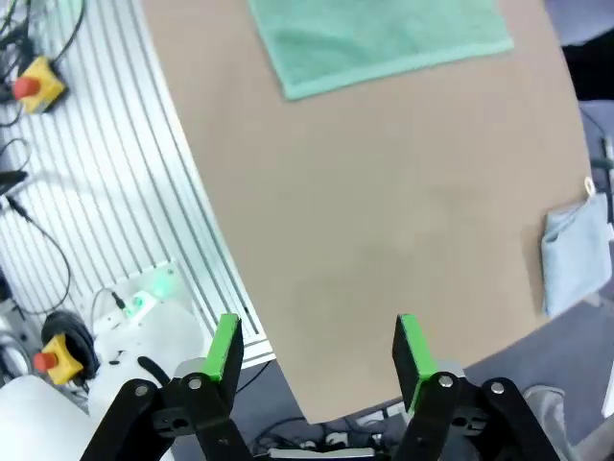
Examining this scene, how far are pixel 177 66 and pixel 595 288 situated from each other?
75.1 centimetres

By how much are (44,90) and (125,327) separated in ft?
1.392

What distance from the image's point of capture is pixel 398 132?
41.2cm

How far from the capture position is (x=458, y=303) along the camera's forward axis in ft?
1.546

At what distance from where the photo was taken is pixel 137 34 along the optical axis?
0.473 meters

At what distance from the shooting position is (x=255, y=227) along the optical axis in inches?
16.69

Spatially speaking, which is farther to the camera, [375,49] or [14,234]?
[14,234]

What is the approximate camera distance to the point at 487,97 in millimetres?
410

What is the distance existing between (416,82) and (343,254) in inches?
9.54

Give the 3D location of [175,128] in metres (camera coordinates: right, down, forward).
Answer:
(-0.218, -0.177, 0.520)

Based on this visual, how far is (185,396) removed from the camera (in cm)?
9.5

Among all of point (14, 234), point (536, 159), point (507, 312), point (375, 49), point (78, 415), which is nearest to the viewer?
point (78, 415)

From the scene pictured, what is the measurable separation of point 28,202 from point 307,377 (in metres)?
0.611

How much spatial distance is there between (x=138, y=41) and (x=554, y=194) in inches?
28.73

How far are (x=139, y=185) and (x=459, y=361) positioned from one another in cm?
60.0

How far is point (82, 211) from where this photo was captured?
532mm

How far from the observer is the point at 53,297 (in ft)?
1.844

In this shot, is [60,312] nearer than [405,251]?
No

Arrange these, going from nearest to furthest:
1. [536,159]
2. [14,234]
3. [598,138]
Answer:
[536,159] → [14,234] → [598,138]

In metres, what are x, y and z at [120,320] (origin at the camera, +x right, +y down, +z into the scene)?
(-0.326, 0.145, 0.529)

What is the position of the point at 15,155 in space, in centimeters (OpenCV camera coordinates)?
(-57.7, -16.0, 49.2)

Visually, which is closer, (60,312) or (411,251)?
(411,251)

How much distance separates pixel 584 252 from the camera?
453 mm
